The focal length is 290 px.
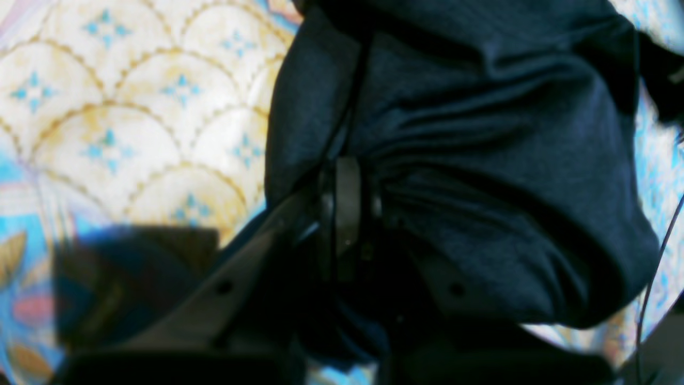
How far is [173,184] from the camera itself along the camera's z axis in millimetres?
90

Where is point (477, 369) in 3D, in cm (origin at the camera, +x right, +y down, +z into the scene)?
(1.8, 2.4, 4.0)

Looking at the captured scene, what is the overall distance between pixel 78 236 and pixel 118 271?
0.046ft

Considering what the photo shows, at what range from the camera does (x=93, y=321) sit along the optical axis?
0.267 feet

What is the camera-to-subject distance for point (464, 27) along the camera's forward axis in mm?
135

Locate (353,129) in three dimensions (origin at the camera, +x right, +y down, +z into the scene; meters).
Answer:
(0.003, -0.028, 0.120)

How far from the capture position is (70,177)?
0.078 m

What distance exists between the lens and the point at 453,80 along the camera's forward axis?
137mm

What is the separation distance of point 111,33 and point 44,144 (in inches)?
1.41

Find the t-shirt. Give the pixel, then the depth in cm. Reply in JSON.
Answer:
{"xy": [481, 161], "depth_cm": 14.0}

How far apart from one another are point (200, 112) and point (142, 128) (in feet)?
0.055

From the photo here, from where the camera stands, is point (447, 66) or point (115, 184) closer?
point (115, 184)

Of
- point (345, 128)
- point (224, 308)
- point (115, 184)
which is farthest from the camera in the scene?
point (345, 128)

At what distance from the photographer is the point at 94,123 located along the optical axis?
0.080 m

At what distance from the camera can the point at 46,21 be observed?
0.076 metres

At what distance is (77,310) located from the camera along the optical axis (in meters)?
0.080

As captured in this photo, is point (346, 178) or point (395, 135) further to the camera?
point (395, 135)

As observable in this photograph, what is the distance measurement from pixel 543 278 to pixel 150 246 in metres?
0.172
